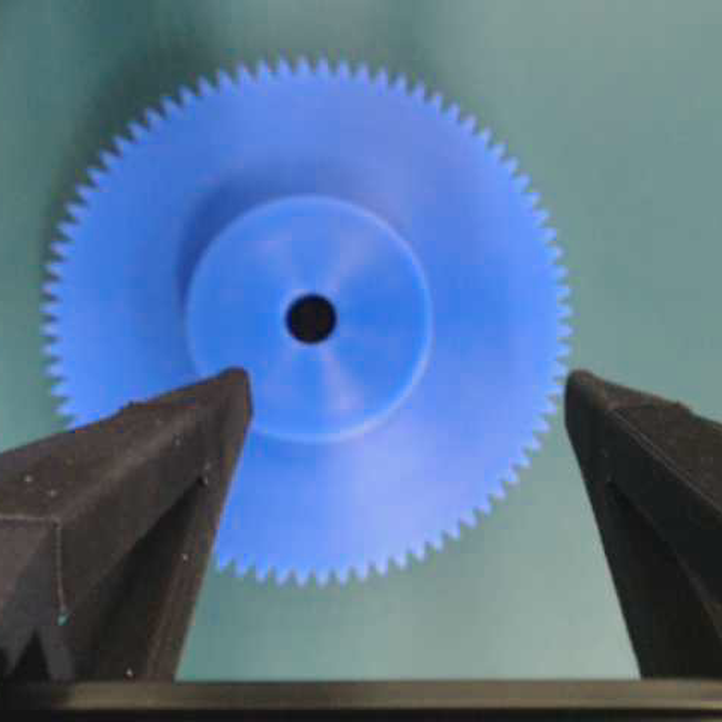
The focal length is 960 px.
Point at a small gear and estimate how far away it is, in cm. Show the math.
Location: (303, 315)
Edge pixels: (131, 136), (502, 492)
Apparent size = √((502 - 131)² + (492 - 136)²) = 514 px
Physical size ≈ 12.0 cm
Depth = focal length × physical size / apparent size = 960 × 12.0 / 514 = 22.4 cm
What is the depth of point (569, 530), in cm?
23.8
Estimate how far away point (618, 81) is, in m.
0.244
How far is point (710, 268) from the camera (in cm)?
24.3
